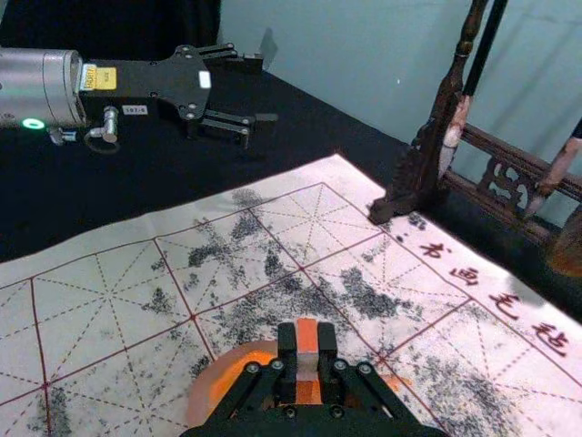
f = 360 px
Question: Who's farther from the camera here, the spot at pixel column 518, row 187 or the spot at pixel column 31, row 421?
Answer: The farther one is the spot at pixel column 518, row 187.

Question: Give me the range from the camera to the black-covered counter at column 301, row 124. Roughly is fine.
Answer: 534 millimetres or so.

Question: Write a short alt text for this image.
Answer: Two robot grippers over a smudged calligraphy mat beside a carved wooden brush stand.

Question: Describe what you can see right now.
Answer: My gripper is over a white calligraphy mat with red grid lines and dark smudges, with something orange by its fingers, another robot arm at the upper left and a dark carved wooden stand holding brushes on the right, all on a black surface.

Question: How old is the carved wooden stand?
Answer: I can't tell the stand's age just from seeing it.

